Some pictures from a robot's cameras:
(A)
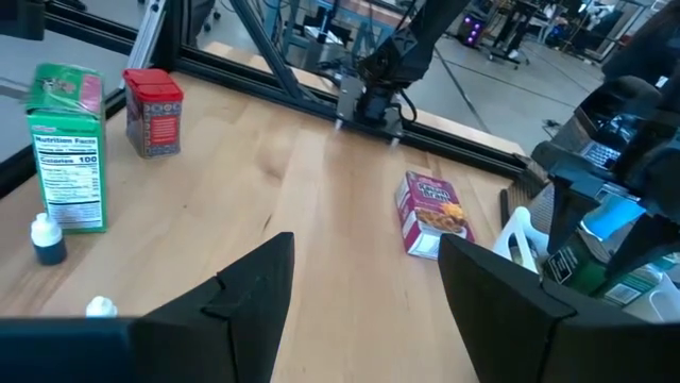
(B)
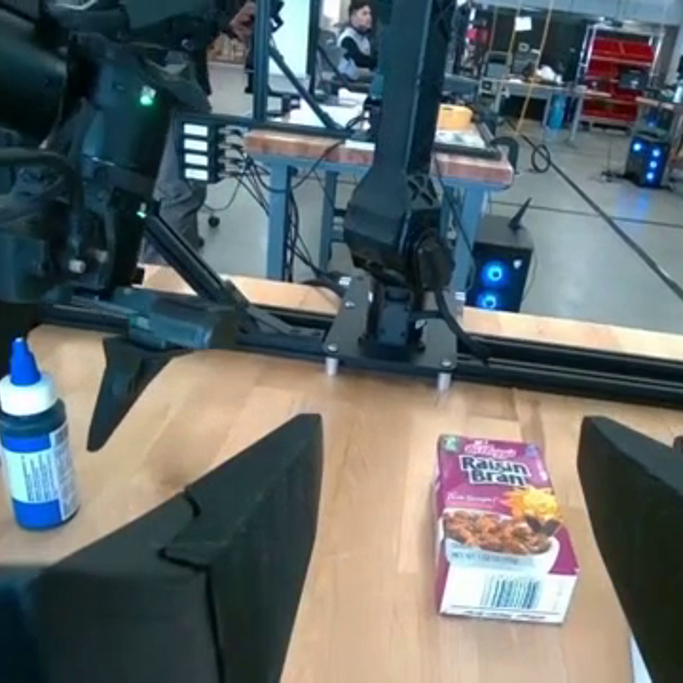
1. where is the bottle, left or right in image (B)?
left
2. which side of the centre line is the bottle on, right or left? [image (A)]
left
